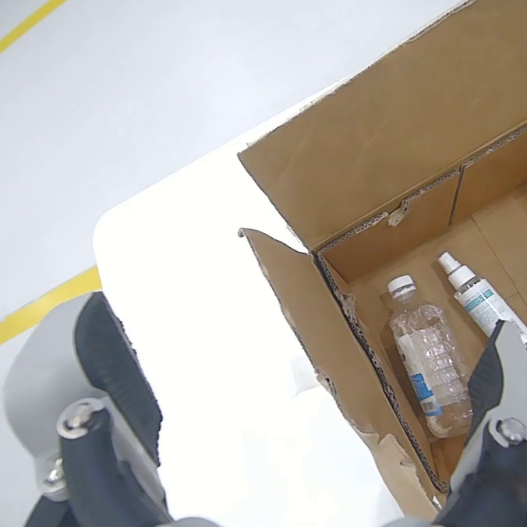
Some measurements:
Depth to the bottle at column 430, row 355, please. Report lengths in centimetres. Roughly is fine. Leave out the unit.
41
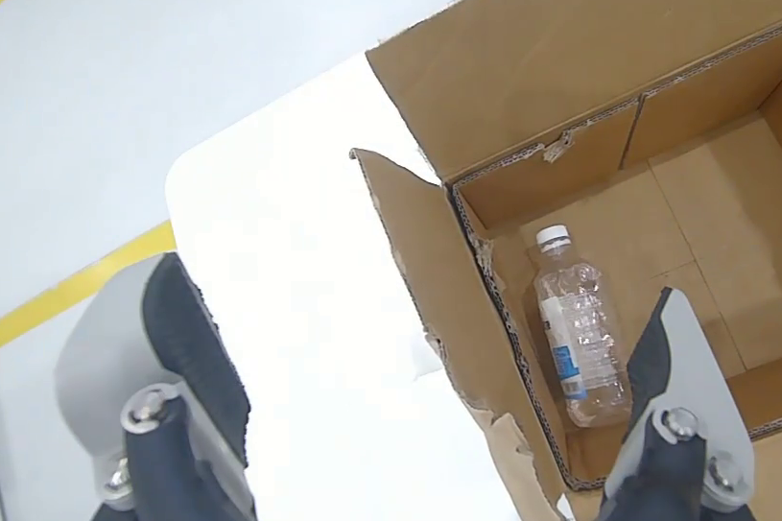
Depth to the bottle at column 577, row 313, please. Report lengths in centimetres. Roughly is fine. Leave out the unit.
41
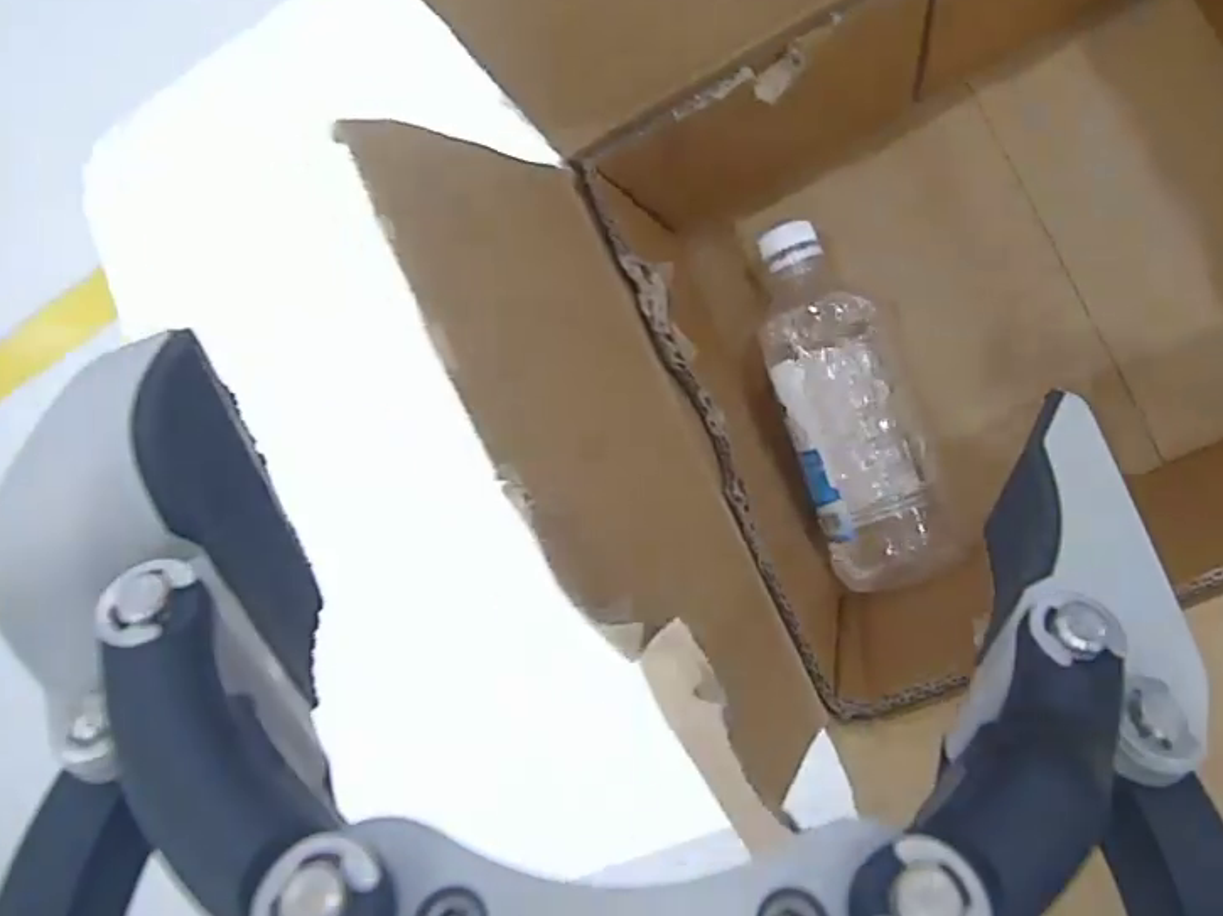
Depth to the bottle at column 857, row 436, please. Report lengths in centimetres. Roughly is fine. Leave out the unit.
38
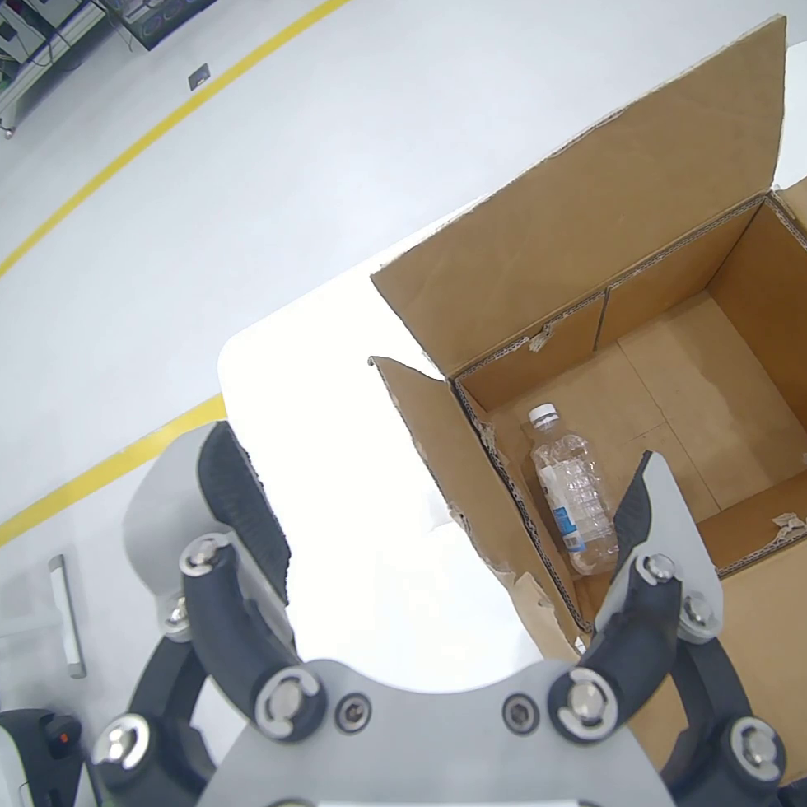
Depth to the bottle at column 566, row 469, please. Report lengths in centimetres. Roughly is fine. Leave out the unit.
42
